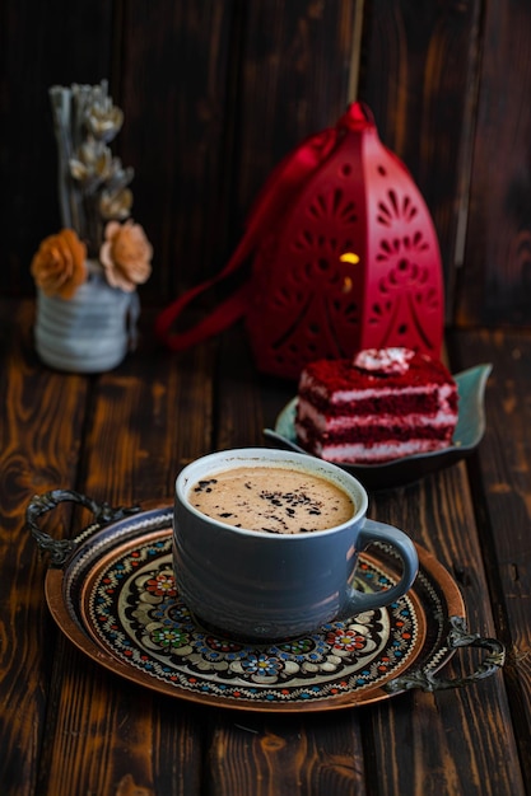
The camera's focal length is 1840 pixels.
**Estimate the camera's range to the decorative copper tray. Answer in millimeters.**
Maybe 893 millimetres.

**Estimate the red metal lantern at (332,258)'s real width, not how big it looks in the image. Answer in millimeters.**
Approximately 152 millimetres.

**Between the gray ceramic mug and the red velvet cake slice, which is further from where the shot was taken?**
That's the red velvet cake slice.

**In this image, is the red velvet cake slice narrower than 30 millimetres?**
no

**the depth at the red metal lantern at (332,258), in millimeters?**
About 1215 millimetres from the camera.

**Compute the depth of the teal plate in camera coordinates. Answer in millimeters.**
Depth: 1086 millimetres.

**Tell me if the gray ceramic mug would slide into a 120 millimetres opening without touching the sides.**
yes

